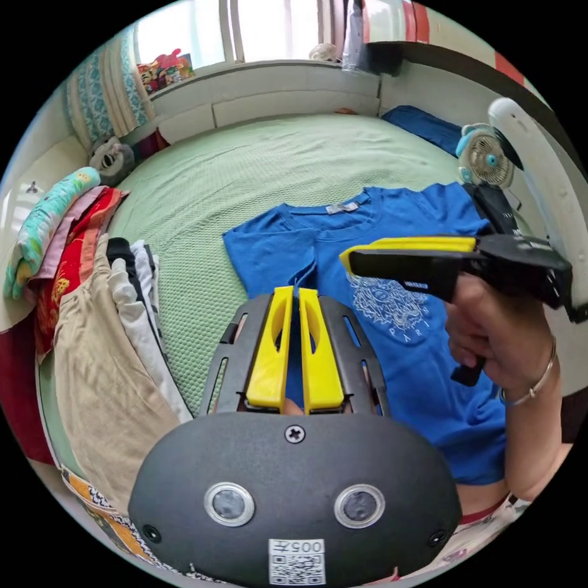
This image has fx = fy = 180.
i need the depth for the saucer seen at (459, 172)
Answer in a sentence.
No saucer in view, so I can't say.
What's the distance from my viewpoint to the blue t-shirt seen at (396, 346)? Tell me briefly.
23.6 centimetres.
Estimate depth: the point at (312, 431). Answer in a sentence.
That's 4.6 centimetres.
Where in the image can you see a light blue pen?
There isn't a light blue pen in this view.
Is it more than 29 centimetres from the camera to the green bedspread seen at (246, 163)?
Yes.
